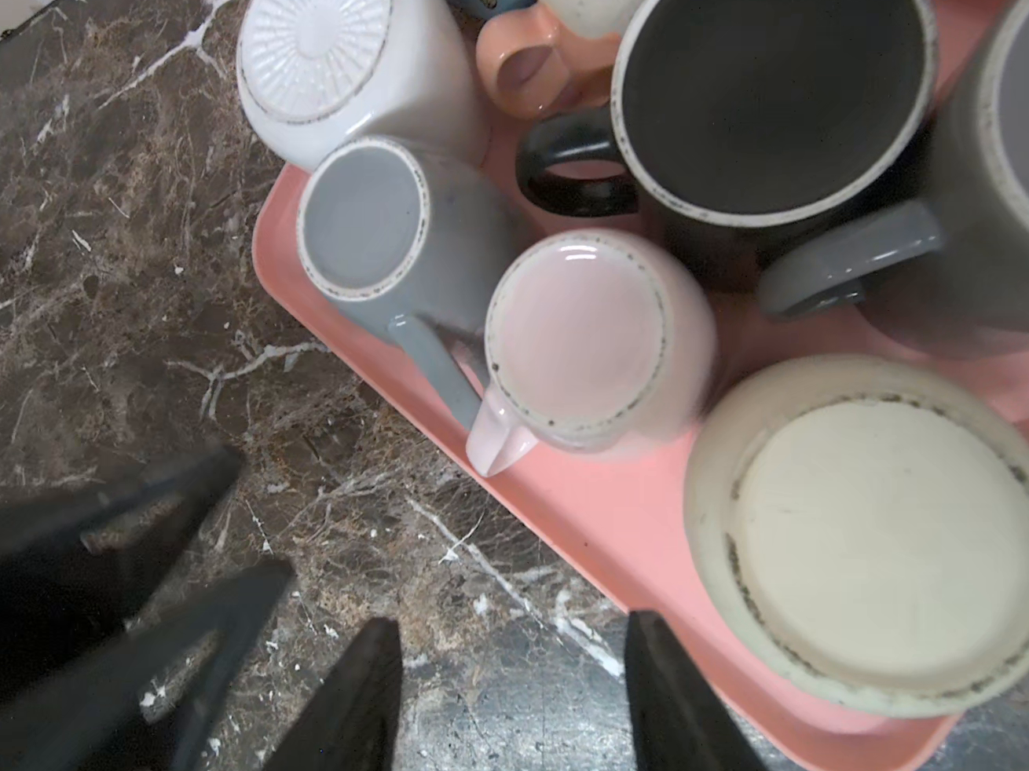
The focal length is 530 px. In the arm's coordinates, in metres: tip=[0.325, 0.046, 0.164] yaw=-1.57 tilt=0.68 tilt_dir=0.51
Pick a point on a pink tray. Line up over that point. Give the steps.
Pink tray: pixel (576, 528)
Spot straight below the gripper: (631, 500)
Offset right in the image ≈ -0.025 m
Offset up in the image ≈ -0.013 m
Image right, in the arm's axes = (cos(yaw), sin(yaw)) = (cos(-1.57), sin(-1.57)) = (0.001, -1.000)
Image up, in the arm's axes = (-sin(yaw), cos(yaw)) = (1.000, 0.001)
Move = offset right × image right + offset up × image up = -0.025 × (0.001, -1.000) + (-0.013) × (1.000, 0.001) = (-0.013, 0.025) m
Target = tip + move = (0.325, 0.046) + (-0.013, 0.025) = (0.312, 0.071) m
Distance to move = √((-0.013)² + 0.025²) = 0.028 m
Already lined up (within 0.02 m)? 0.028 ≥ 0.02, so no
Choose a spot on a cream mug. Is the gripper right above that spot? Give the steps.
Cream mug: pixel (878, 528)
Spot straight below the gripper: (631, 500)
Offset right in the image ≈ 0.071 m
Offset up in the image ≈ 0.013 m (measured in the arm's xy plane; from this camera angle, the point appears below the landing spot)
Image right, in the arm's axes = (cos(yaw), sin(yaw)) = (cos(-1.57), sin(-1.57)) = (0.001, -1.000)
Image up, in the arm's axes = (-sin(yaw), cos(yaw)) = (1.000, 0.001)
Move = offset right × image right + offset up × image up = 0.071 × (0.001, -1.000) + 0.013 × (1.000, 0.001) = (0.013, -0.071) m
Target = tip + move = (0.325, 0.046) + (0.013, -0.071) = (0.338, -0.025) m
Distance to move = √(0.013² + (-0.071)²) = 0.072 m
Lined up (within 0.02 m)? 0.072 ≥ 0.02, so no
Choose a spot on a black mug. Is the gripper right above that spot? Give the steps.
Black mug: pixel (772, 62)
Spot straight below the gripper: (631, 500)
Offset right in the image ≈ 0.054 m
Offset up in the image ≈ 0.125 m
Image right, in the arm's axes = (cos(yaw), sin(yaw)) = (cos(-1.57), sin(-1.57)) = (0.001, -1.000)
Image up, in the arm's axes = (-sin(yaw), cos(yaw)) = (1.000, 0.001)
Move = offset right × image right + offset up × image up = 0.054 × (0.001, -1.000) + 0.125 × (1.000, 0.001) = (0.125, -0.054) m
Target = tip + move = (0.325, 0.046) + (0.125, -0.054) = (0.450, -0.008) m
Distance to move = √(0.125² + (-0.054)²) = 0.136 m
Lined up (within 0.02 m)? 0.136 ≥ 0.02, so no
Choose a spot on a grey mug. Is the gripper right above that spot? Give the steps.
Grey mug: pixel (364, 225)
Spot straight below the gripper: (631, 500)
Offset right in the image ≈ -0.071 m
Offset up in the image ≈ 0.096 m
Image right, in the arm's axes = (cos(yaw), sin(yaw)) = (cos(-1.57), sin(-1.57)) = (0.001, -1.000)
Image up, in the arm's axes = (-sin(yaw), cos(yaw)) = (1.000, 0.001)
Move = offset right × image right + offset up × image up = -0.071 × (0.001, -1.000) + 0.096 × (1.000, 0.001) = (0.096, 0.071) m
Target = tip + move = (0.325, 0.046) + (0.096, 0.071) = (0.421, 0.117) m
Distance to move = √(0.096² + 0.071²) = 0.119 m
Lined up (within 0.02 m)? 0.119 ≥ 0.02, so no
